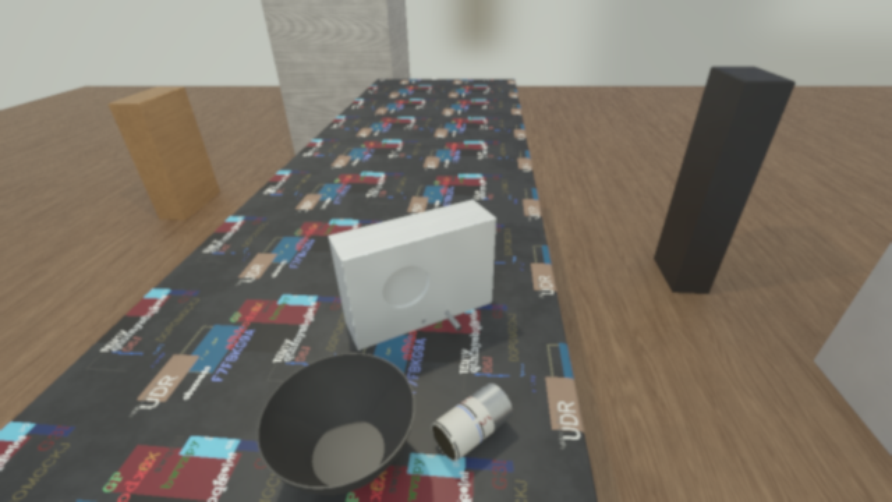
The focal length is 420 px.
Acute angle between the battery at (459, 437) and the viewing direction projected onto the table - 52 degrees
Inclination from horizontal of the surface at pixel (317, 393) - 62 degrees
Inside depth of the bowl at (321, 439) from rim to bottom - 5.2 cm
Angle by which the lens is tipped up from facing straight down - 57 degrees
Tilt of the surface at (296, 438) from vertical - 33 degrees
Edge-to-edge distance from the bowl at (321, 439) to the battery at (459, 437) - 2.3 cm
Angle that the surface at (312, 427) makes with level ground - 55 degrees
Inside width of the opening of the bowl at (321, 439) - 11.0 cm
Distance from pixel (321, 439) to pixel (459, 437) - 11.6 cm
